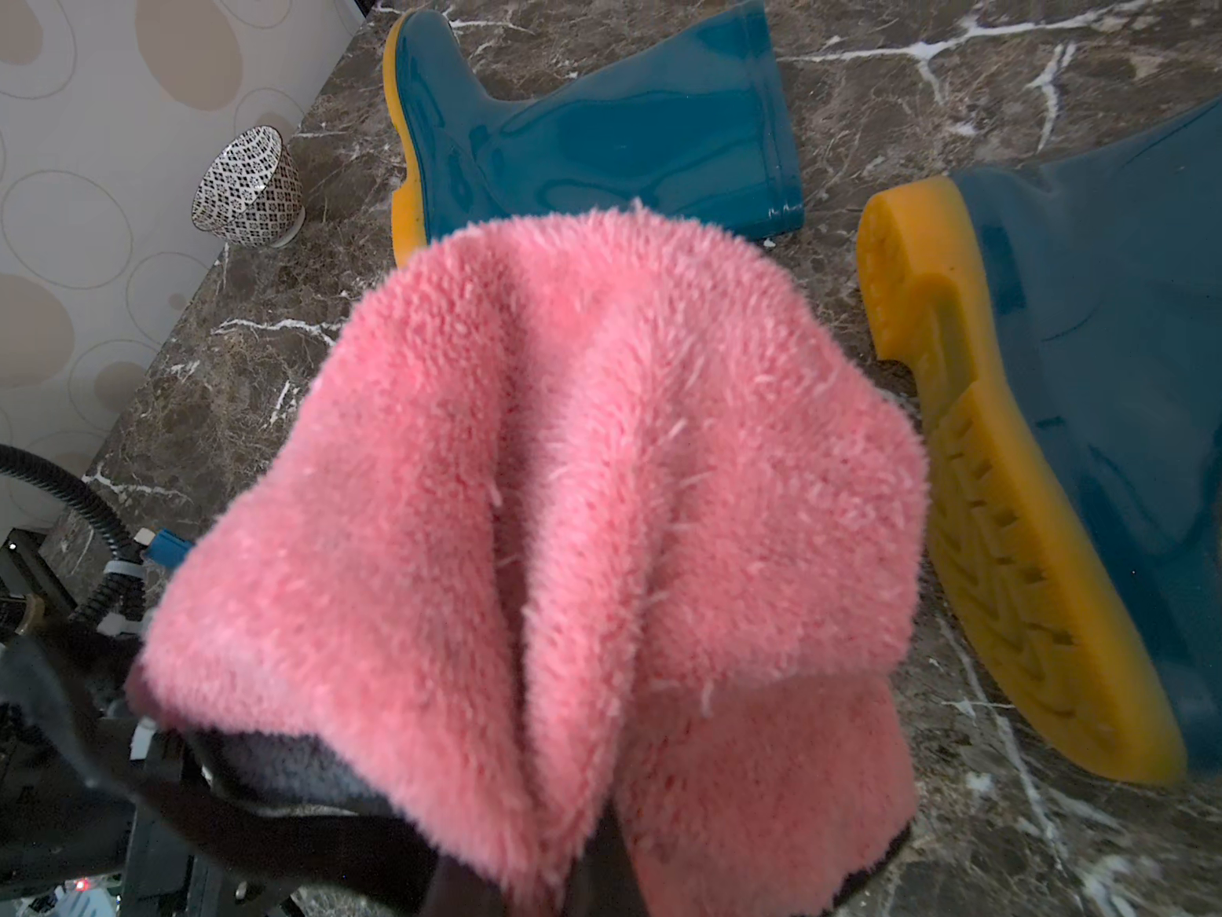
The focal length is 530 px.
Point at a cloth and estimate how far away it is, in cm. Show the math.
Location: (558, 506)
Edges: (447, 853), (793, 283)
Size in pixels = √((793 − 447)² + (853 − 283)²) = 667 px
True size ≈ 8.8 cm
Distance = focal length × true size ÷ size in pixels = 530 × 8.8 ÷ 667 = 7.0 cm
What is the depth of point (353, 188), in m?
0.53
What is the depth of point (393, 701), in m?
0.07
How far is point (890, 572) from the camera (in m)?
0.08
